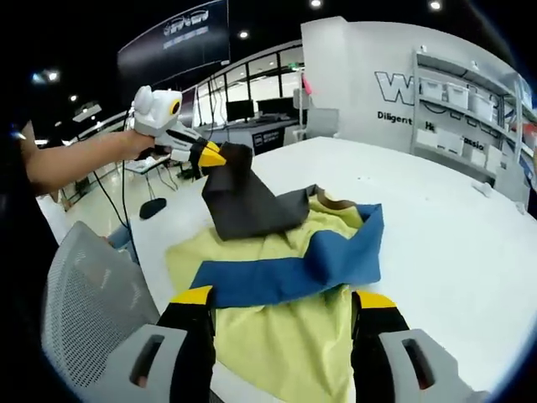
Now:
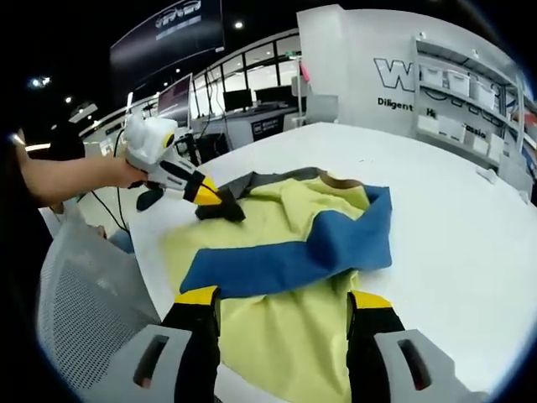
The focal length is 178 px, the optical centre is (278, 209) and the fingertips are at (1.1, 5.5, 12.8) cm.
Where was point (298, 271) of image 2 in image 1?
[295, 284]
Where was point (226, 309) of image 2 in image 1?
[227, 317]
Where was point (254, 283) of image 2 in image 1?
[254, 294]
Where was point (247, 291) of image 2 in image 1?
[248, 301]
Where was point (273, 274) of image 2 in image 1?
[271, 286]
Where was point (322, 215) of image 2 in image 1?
[318, 234]
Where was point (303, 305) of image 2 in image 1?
[298, 315]
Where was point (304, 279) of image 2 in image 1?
[300, 291]
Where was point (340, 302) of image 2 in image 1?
[332, 313]
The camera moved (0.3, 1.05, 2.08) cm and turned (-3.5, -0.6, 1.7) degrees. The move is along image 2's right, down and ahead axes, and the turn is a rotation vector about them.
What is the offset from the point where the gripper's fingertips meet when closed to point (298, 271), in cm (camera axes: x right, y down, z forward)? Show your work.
In image 1: (295, 284)
Lens distortion: small
With the camera's turn undone = (295, 284) rotated by (3.5, 0.6, -1.7) degrees = (298, 271)
Disparity in x = 298 − 298 = 0 px, too small to triangulate
Estimated depth ≈ 18.7 cm
Right of the camera ≈ 2.2 cm
Down from the camera ≈ 6.8 cm
From the fingertips = (right, down, depth) − fingertips = (2.2, 6.8, 18.7) − (1.1, 5.5, 12.8) = (1.1, 1.3, 5.9) cm
Between the fingers? no
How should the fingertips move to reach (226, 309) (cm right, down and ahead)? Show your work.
In image 1: (227, 317)
Lens distortion: too large to triangulate
Estimated depth ≈ 17.5 cm
Right of the camera ≈ -6.0 cm
Down from the camera ≈ 11.5 cm
From the fingertips = (right, down, depth) − fingertips = (-6.0, 11.5, 17.5) − (1.1, 5.5, 12.8) = (-7.1, 6.0, 4.7) cm
Between the fingers? no
